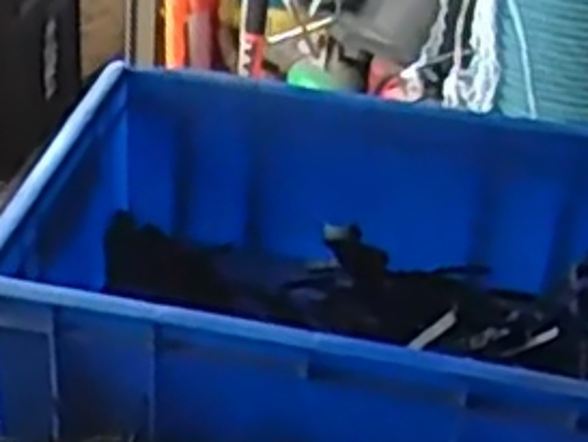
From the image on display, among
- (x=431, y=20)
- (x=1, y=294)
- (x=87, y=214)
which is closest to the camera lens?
(x=1, y=294)

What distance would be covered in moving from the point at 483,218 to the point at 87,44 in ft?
6.125

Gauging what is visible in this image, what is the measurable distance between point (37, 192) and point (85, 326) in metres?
0.097

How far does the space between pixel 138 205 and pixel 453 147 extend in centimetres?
20.8

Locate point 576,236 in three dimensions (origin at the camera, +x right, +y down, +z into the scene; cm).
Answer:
(17.2, 0.9, 81.1)

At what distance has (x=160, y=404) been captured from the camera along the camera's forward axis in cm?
63.4

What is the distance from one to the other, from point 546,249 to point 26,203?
33.1 centimetres

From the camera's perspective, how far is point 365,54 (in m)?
1.979

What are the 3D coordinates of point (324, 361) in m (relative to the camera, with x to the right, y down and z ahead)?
(0.013, 0.063, 0.589)

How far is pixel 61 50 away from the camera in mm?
2447

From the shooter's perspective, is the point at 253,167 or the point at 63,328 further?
the point at 253,167

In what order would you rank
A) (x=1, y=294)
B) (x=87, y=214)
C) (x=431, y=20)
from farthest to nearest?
(x=431, y=20) → (x=87, y=214) → (x=1, y=294)

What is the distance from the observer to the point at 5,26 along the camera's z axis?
7.428 ft

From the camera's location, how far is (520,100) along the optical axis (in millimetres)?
1747

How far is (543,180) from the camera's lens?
80.1cm

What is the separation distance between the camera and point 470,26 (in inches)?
70.16

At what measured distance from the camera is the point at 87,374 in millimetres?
626

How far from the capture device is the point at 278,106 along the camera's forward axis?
0.804 meters

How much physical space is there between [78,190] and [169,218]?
124mm

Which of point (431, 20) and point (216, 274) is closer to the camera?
point (216, 274)

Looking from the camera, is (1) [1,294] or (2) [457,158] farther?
(2) [457,158]

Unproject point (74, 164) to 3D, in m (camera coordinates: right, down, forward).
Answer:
(-0.124, -0.032, 0.731)

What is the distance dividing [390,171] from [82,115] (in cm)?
19.6
